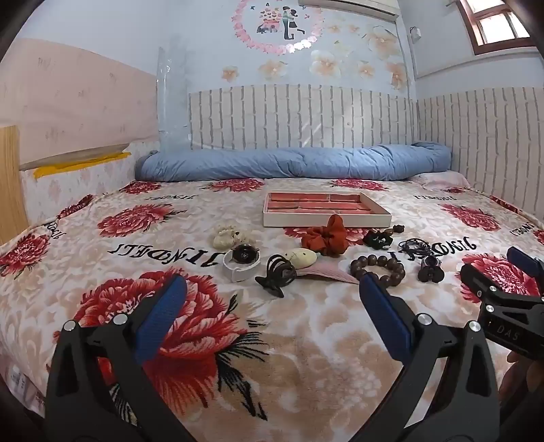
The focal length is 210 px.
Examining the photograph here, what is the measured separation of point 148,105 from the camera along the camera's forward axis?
1.131m

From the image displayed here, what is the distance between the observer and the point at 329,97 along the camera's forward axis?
1.305 m

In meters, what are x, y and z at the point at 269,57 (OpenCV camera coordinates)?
(-0.020, -1.158, 1.210)

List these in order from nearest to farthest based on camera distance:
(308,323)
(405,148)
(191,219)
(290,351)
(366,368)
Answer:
(366,368), (290,351), (308,323), (191,219), (405,148)

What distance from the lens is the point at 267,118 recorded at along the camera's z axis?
1378mm

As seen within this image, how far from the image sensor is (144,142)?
1161mm

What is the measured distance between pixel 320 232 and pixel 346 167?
0.777m

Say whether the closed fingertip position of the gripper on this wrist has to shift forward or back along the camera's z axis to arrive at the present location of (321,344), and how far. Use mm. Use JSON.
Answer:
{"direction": "forward", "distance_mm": 48}

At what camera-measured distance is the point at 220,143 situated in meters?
1.445

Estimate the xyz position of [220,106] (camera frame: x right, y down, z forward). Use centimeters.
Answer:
(-37.1, -79.8, 134.9)

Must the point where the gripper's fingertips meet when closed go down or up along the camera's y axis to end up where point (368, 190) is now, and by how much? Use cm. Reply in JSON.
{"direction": "up", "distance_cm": 14.3}

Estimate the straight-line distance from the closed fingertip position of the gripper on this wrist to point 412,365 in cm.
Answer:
10.0

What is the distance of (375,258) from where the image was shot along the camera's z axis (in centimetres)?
33.1

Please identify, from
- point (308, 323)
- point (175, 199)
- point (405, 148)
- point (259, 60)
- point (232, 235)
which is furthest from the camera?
point (259, 60)

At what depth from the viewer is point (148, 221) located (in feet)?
1.704

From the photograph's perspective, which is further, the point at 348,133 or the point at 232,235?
the point at 348,133

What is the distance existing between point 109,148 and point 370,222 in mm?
1227

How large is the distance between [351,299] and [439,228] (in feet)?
1.335

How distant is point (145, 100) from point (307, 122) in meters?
1.165

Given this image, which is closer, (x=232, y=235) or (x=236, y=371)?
(x=236, y=371)

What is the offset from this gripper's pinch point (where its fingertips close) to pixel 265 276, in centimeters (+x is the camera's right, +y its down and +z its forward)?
(-0.9, 5.7, 18.4)

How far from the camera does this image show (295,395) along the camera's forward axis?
0.416 feet

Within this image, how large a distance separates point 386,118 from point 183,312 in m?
1.727

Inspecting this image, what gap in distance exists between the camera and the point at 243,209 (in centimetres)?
62.3

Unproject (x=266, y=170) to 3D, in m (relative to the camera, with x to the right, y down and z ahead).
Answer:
(-0.027, -0.239, 1.069)

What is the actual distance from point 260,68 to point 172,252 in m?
1.433

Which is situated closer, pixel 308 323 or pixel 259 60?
pixel 308 323
